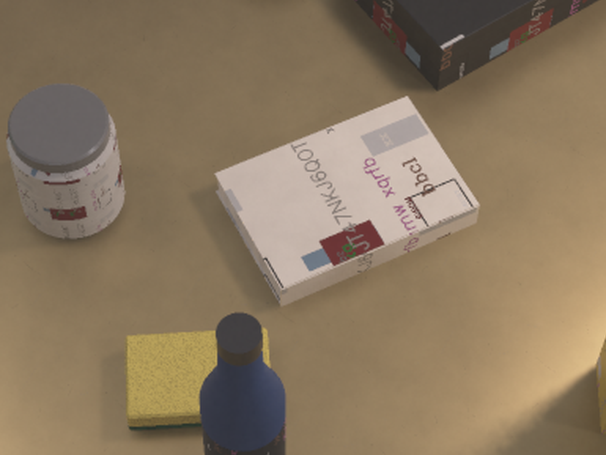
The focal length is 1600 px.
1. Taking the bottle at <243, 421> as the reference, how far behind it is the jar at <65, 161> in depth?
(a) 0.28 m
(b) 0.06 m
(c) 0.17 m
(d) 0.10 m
(c) 0.17 m
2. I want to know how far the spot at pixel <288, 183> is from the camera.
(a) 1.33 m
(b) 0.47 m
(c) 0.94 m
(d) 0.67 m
(a) 1.33 m
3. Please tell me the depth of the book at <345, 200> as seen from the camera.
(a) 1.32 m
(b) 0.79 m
(a) 1.32 m
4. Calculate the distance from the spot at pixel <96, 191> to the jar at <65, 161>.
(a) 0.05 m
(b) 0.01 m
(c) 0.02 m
(a) 0.05 m
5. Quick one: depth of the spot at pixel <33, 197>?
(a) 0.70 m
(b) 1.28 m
(b) 1.28 m
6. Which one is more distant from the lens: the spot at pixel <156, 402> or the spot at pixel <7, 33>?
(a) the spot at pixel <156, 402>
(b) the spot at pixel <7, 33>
(b) the spot at pixel <7, 33>
